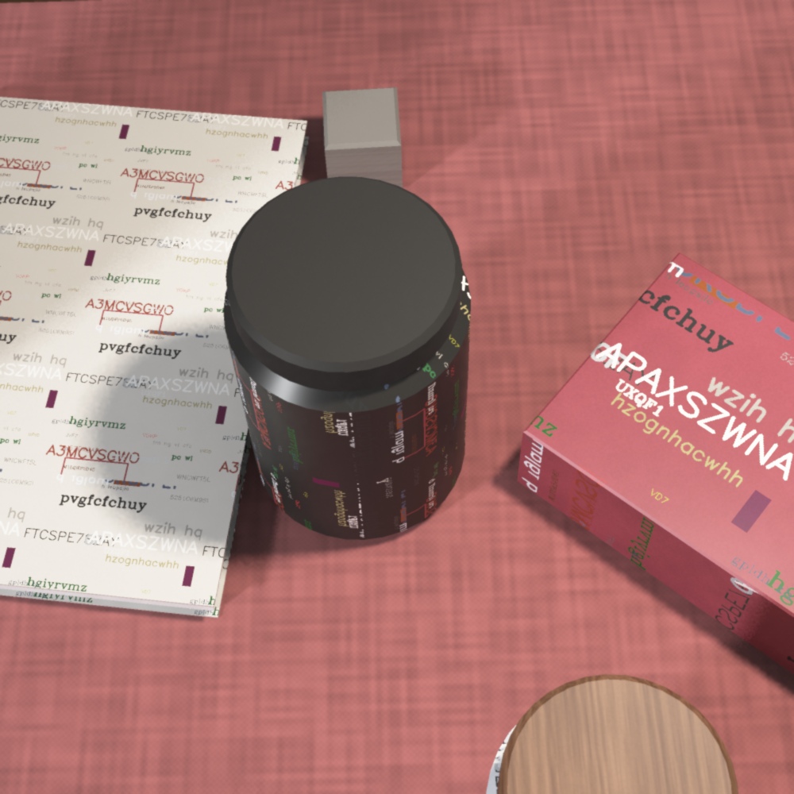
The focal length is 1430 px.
<question>Give me the range from the camera to the point at (504, 726).
a. 906 mm
b. 466 mm
c. 240 mm
d. 124 mm</question>
<answer>b</answer>
<question>Of the two, the jar at (351, 353) and the point at (450, 740), which is closest to the camera?
a. the point at (450, 740)
b. the jar at (351, 353)</question>
<answer>b</answer>
<question>camera to the cube at (363, 134) distance pls
a. 551 mm
b. 864 mm</question>
<answer>a</answer>
<question>How far would I have to move to get from the jar at (351, 353) to the point at (149, 522) in a straight line?
a. 244 mm
b. 129 mm</question>
<answer>b</answer>
<question>Give me the range from the camera to the point at (645, 787).
a. 185 mm
b. 346 mm</question>
<answer>b</answer>
